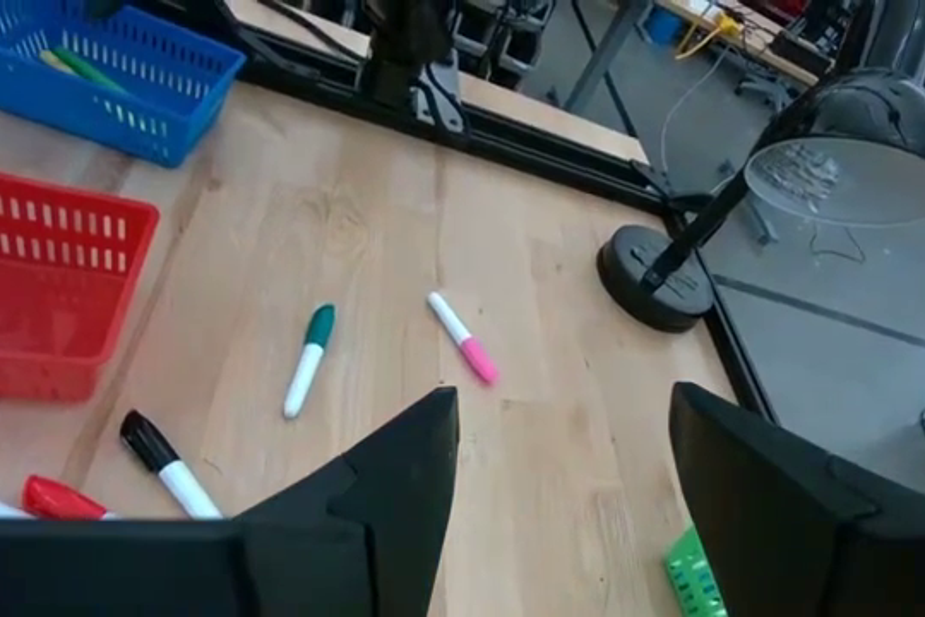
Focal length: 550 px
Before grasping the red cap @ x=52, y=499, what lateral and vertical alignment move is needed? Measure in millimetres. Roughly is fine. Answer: Left by 221 mm, down by 115 mm
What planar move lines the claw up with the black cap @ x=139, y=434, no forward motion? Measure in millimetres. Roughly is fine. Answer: Left by 202 mm, down by 105 mm
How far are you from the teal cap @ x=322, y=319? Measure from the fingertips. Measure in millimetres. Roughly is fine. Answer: 301 mm
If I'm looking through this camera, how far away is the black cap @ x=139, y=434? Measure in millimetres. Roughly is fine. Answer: 285 mm
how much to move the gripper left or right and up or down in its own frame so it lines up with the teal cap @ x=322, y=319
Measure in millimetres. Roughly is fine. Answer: Left by 137 mm, down by 83 mm
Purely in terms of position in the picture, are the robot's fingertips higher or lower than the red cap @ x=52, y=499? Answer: Higher
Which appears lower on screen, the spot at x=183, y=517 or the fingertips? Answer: The spot at x=183, y=517
